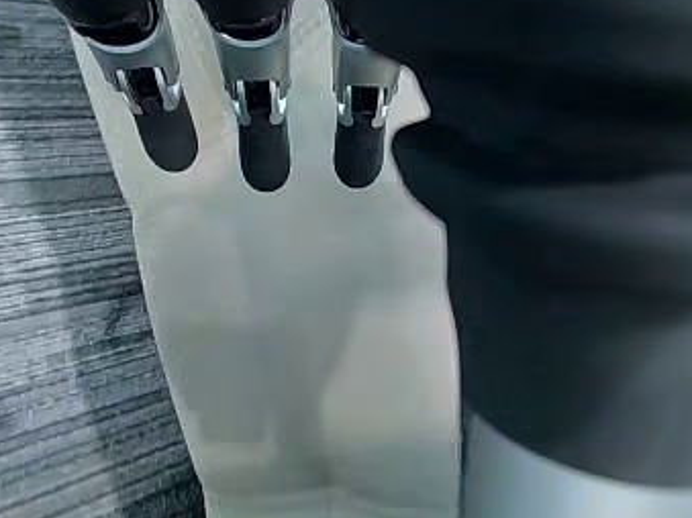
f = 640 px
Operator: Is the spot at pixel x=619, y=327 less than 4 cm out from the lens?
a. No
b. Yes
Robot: a.
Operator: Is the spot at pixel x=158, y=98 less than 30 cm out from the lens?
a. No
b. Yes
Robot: b.
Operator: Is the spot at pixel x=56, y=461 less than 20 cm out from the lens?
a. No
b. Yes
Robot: a.
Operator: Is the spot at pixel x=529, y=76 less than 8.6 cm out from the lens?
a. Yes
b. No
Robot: a.
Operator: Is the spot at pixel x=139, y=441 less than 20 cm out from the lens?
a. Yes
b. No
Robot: b.
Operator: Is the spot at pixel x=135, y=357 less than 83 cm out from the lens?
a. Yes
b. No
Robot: a.
